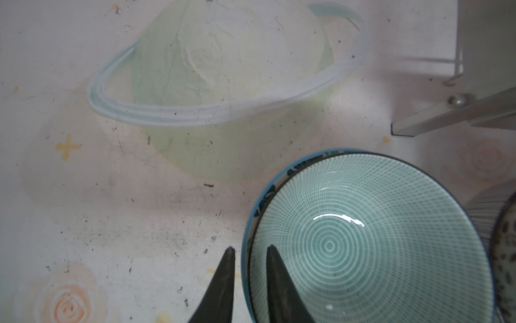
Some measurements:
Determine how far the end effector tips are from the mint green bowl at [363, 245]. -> Approx. 81 millimetres.
